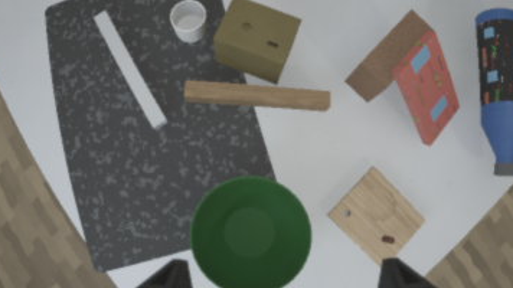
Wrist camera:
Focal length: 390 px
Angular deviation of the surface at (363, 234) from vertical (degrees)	89
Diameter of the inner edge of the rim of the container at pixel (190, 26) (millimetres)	35
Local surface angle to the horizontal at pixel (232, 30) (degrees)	0
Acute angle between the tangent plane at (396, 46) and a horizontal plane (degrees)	0
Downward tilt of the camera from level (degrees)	82
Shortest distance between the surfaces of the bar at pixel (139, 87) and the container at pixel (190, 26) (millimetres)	57
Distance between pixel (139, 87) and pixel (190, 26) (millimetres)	90
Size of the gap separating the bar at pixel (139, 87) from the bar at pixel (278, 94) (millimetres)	28
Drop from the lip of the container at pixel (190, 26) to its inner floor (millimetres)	31
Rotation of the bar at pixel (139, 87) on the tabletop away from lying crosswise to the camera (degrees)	57
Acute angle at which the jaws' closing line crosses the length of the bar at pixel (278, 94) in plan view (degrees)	3
